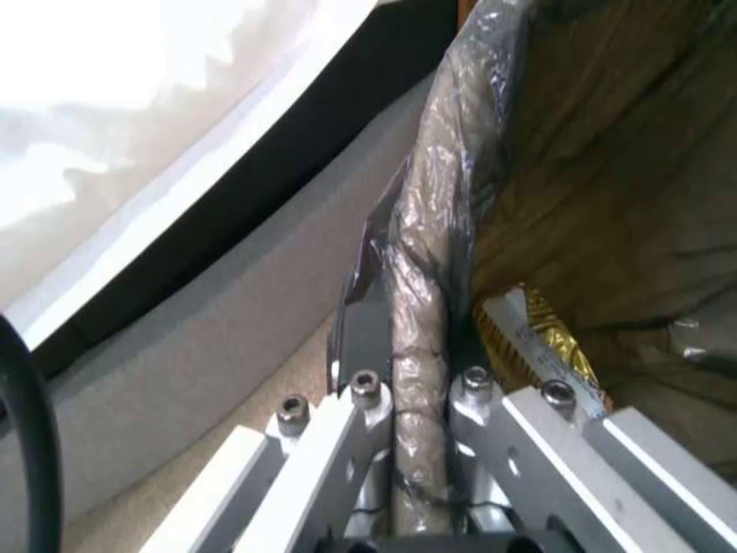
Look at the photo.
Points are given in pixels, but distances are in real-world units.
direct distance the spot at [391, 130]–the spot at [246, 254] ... 28.5cm
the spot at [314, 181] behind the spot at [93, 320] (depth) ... 13.9cm
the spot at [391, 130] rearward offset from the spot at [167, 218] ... 27.6cm
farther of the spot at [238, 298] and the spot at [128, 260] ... the spot at [238, 298]
